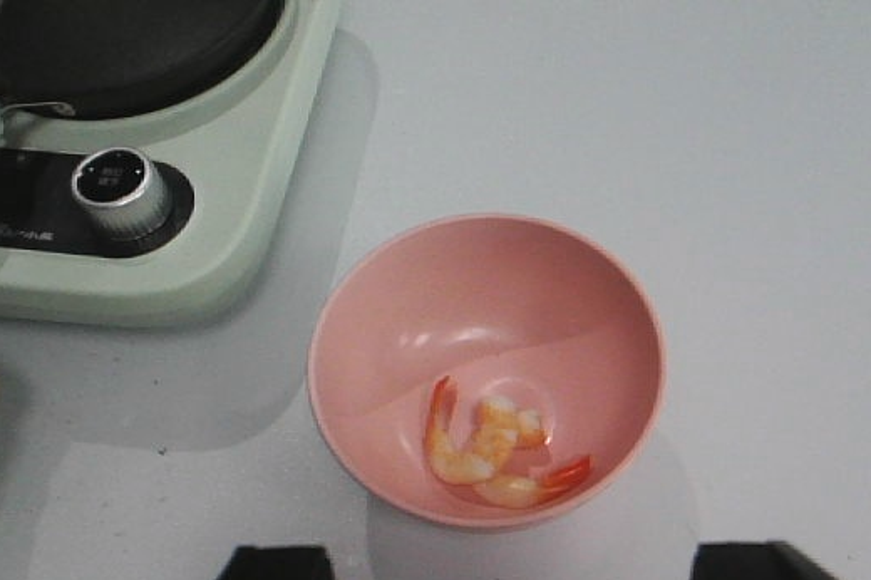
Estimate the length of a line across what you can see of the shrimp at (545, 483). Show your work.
Real span ≈ 4.1 cm
Edge pixels: (483, 497), (587, 475)
Apparent span = √((587 - 483)² + (497 - 475)²) = 106 px
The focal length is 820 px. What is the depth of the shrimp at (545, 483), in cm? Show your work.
Depth = focal length · real span / apparent span = 820 · 4.1 / 106 = 31.7 cm
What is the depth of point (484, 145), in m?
0.436
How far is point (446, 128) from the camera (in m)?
0.442
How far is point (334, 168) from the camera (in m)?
0.430
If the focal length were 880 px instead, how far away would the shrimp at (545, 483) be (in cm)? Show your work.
Depth = focal length · real span / apparent span = 880 · 4.1 / 106 = 34.0 cm
